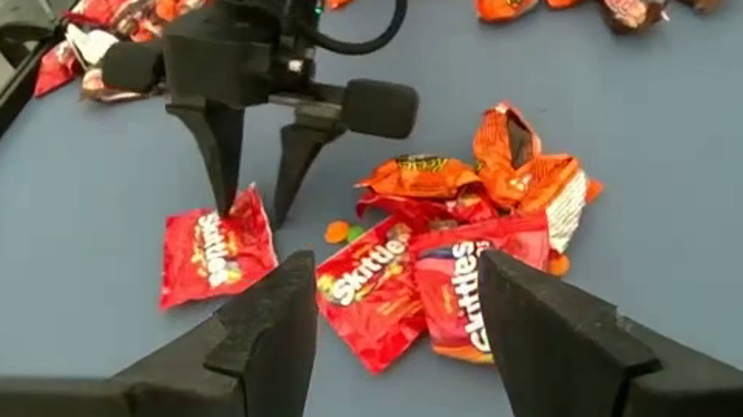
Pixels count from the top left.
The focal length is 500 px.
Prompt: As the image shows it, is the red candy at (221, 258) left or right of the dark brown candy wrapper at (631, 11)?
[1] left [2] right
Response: 1

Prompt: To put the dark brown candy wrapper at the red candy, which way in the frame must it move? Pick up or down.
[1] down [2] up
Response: 1

